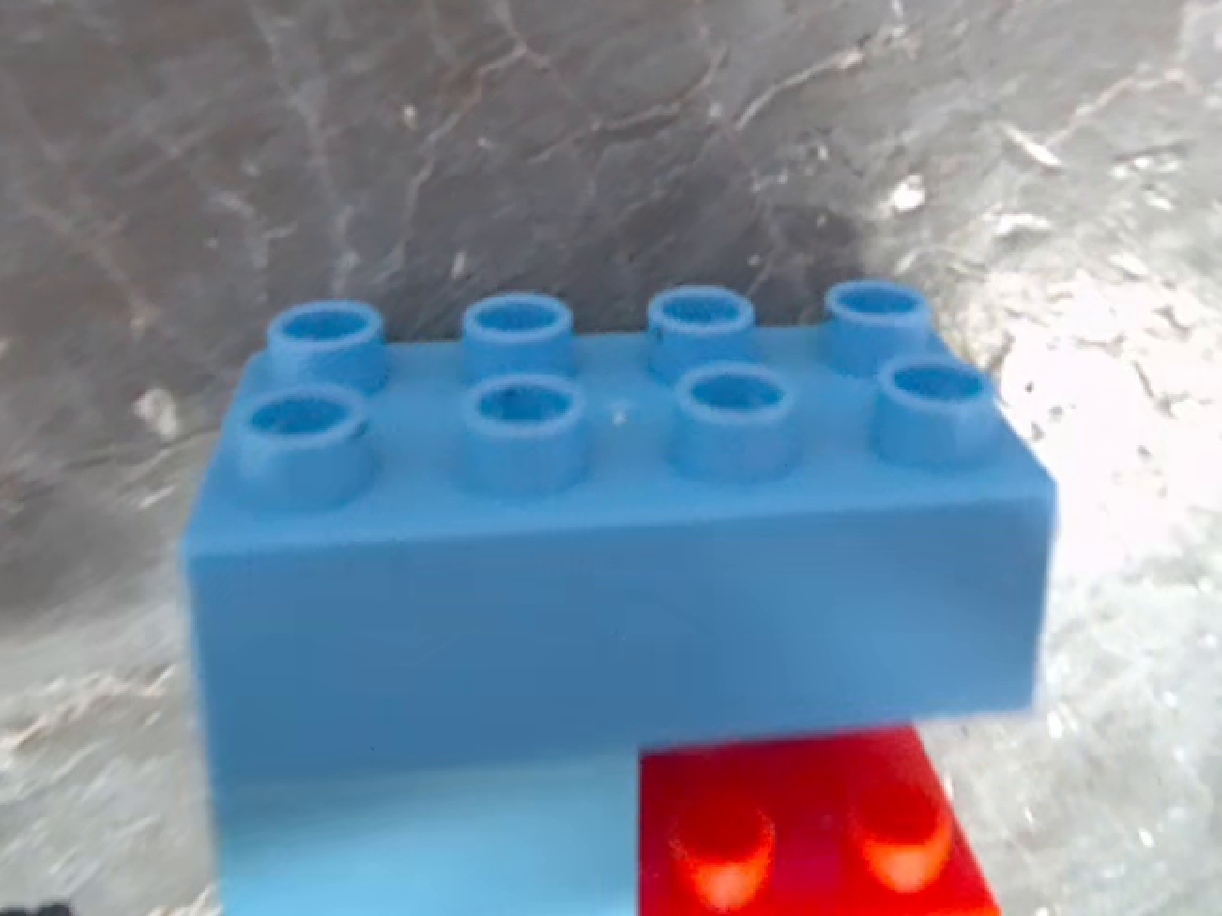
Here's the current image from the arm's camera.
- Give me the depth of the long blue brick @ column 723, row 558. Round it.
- Roughly 3 inches.
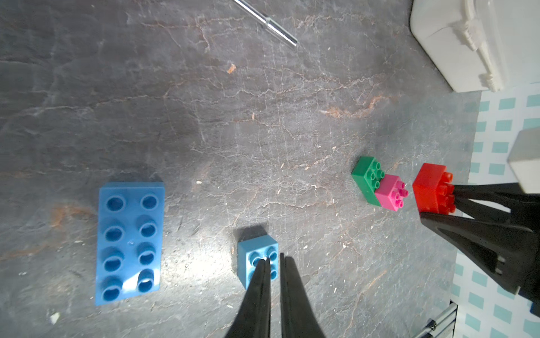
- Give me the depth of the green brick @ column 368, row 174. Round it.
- Roughly 9 inches.
